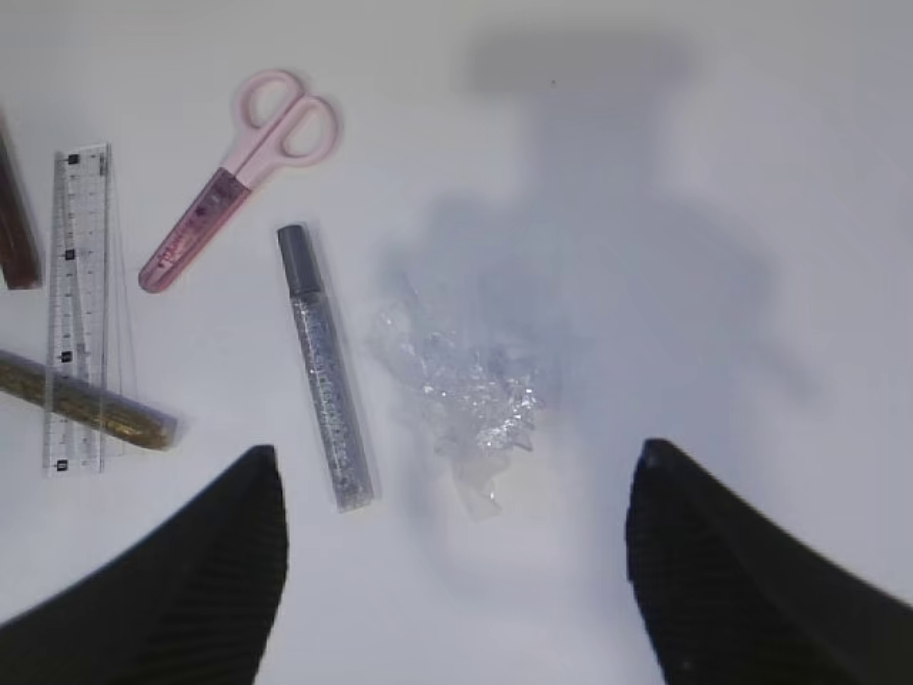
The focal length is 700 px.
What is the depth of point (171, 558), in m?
0.08
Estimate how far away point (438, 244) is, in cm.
31.8
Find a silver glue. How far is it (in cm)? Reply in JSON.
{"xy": [325, 368], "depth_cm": 31.1}
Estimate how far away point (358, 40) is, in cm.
33.4
